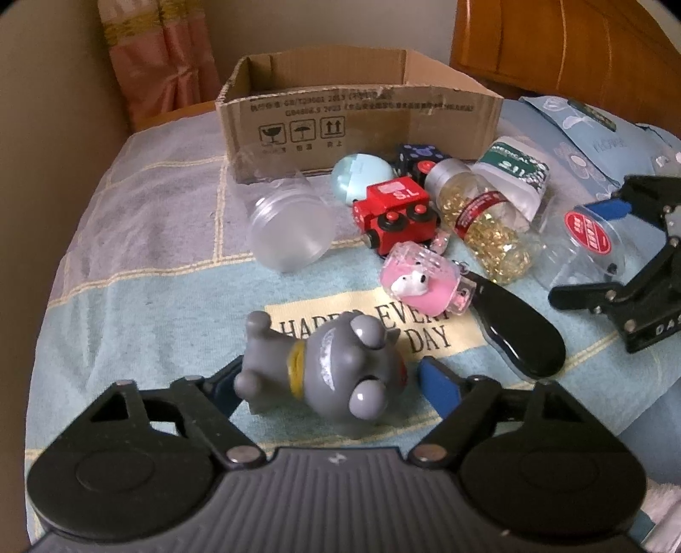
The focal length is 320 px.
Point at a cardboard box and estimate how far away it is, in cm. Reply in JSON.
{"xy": [320, 104], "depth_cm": 21.3}
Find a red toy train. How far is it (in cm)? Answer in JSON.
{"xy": [396, 212], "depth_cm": 18.8}
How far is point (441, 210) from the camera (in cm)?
21.3
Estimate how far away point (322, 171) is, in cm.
26.3
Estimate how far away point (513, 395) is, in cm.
8.4
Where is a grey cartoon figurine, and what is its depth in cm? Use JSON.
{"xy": [348, 369], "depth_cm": 11.7}
